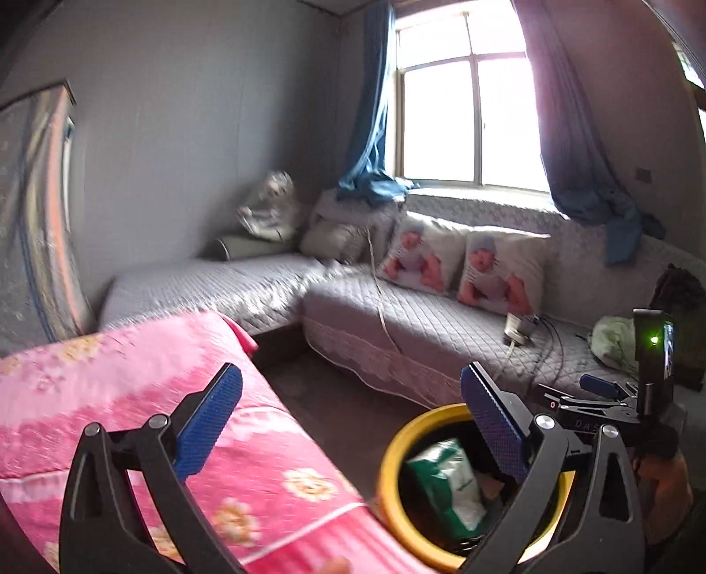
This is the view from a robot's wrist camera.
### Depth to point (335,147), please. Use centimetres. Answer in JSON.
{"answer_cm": 231.8}

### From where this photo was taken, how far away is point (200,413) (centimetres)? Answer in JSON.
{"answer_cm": 7.4}

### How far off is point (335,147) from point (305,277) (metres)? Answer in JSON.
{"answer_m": 1.619}

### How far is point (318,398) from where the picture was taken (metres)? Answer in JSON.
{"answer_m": 1.121}

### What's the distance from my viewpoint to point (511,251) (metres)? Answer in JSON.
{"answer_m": 0.993}

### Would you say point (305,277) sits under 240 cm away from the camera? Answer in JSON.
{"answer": true}

